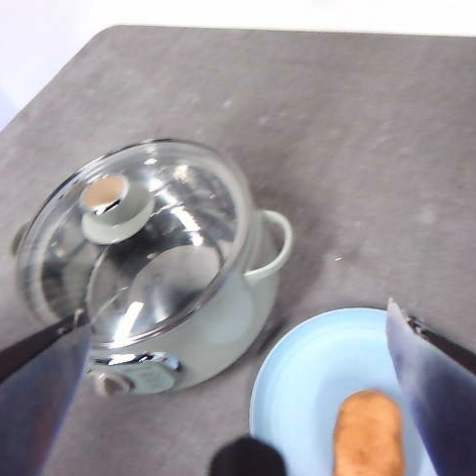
Question: Shifting the gripper to the camera's right: is that moving closer to the orange-brown potato?
Answer: Yes.

Question: Of two statements, 'the orange-brown potato is left of the centre' and 'the orange-brown potato is right of the centre', which is true, the first or the second?
Answer: The second.

Question: Should a person facing the camera turn right to look at the lid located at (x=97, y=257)?
Answer: Yes.

Question: If the camera swivels sideways, in which direction, left or right, is the plate located at (x=333, y=356) lost before it is ever centred?
Answer: Left.

Question: If you rotated this photo by 180 degrees, would the lid be the lower of the two, compared with the orange-brown potato?
Answer: Yes.

Question: If the lid must leave the photo by the nearest side, which way does it travel, left or right?
Answer: Left.

